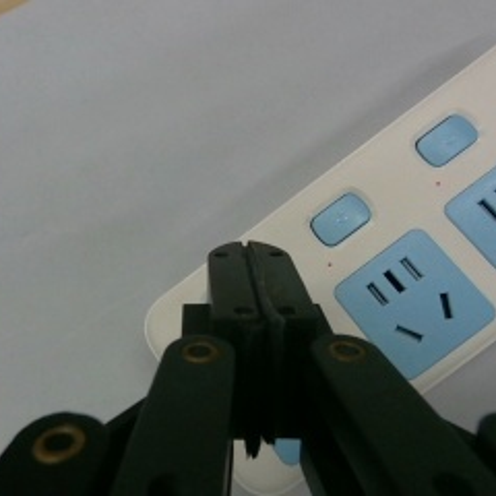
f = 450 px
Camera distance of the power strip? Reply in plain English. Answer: The z-distance from the camera to the power strip is 13.5 cm.
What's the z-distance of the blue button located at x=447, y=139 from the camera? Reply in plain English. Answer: Looking through the camera, the blue button located at x=447, y=139 is about 14.1 cm away.
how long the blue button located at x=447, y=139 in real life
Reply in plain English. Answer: End to end, the blue button located at x=447, y=139 spans about 1.7 cm.
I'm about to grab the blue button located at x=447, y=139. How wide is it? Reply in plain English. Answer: The blue button located at x=447, y=139 is roughly 1.1 cm across.
